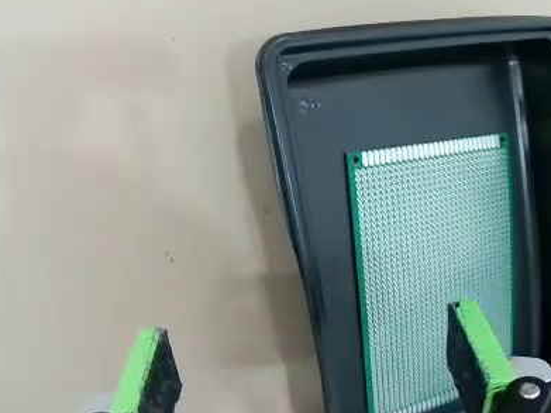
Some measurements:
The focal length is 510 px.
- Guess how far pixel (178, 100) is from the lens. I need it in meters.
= 0.162
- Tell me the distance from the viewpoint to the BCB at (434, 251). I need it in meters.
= 0.200
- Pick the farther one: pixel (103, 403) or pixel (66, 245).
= pixel (66, 245)
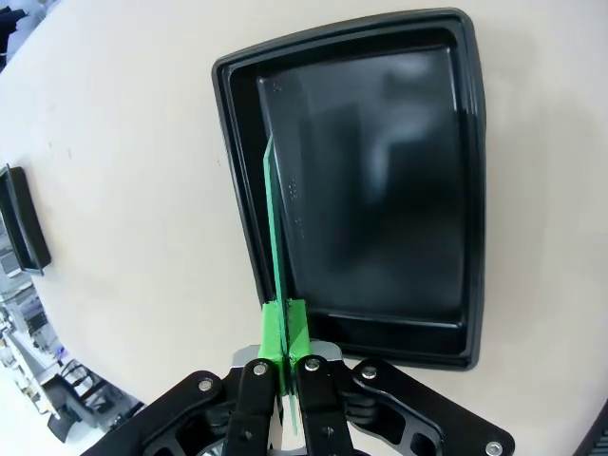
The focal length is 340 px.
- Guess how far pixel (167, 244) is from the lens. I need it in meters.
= 0.289
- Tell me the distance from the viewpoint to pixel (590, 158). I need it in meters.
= 0.131
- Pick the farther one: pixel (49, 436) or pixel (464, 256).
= pixel (49, 436)
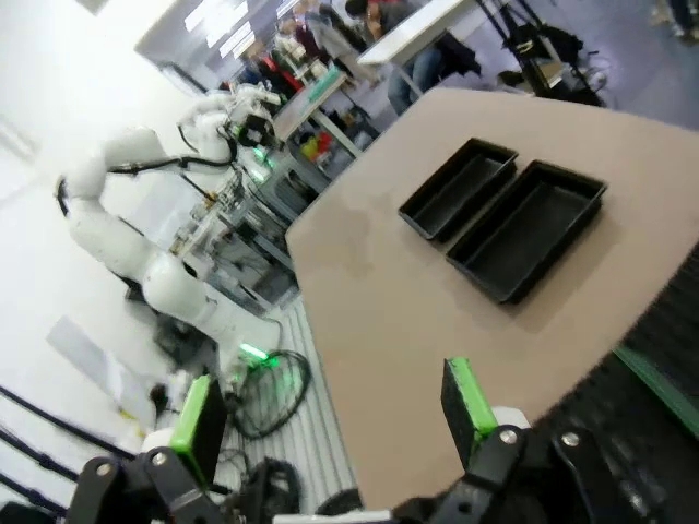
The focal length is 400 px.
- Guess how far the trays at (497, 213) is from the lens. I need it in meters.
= 0.499
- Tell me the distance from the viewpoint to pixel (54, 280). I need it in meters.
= 2.760
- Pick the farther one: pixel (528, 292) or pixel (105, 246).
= pixel (105, 246)
